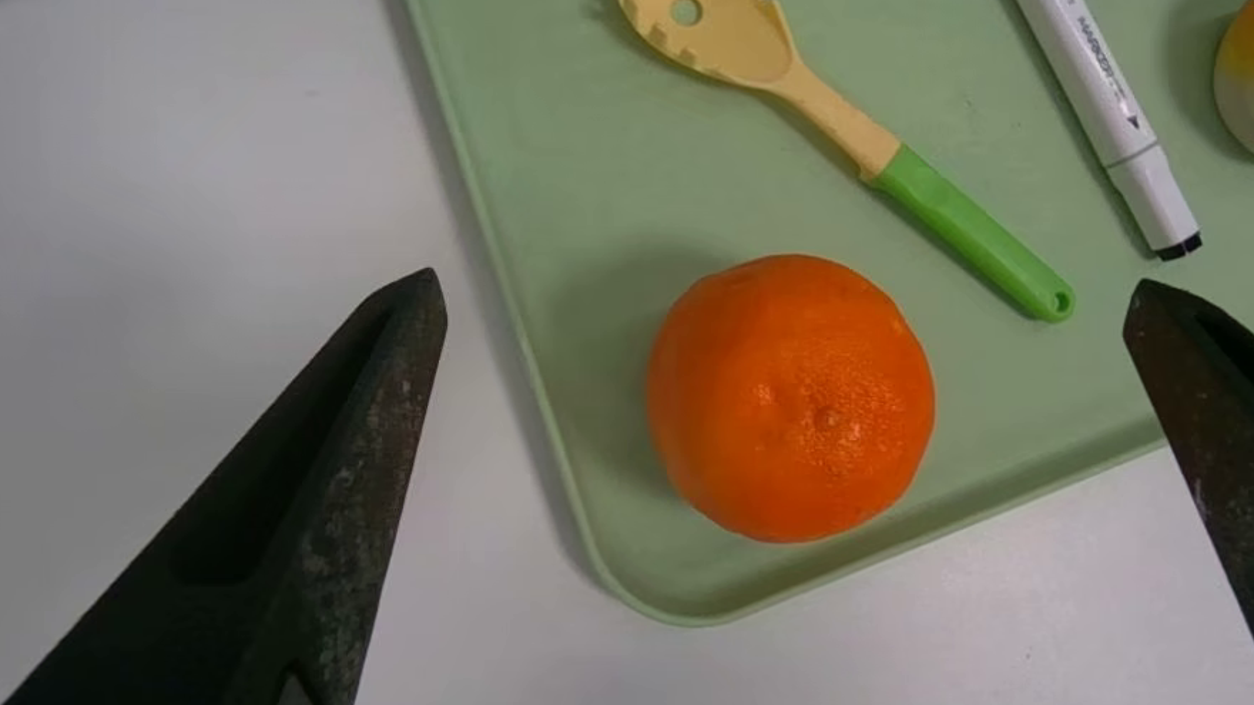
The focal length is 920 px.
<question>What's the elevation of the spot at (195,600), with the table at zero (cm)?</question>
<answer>19.1</answer>
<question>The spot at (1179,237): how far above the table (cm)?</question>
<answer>1.5</answer>
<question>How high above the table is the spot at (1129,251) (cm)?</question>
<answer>0.0</answer>
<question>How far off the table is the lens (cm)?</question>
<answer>27.1</answer>
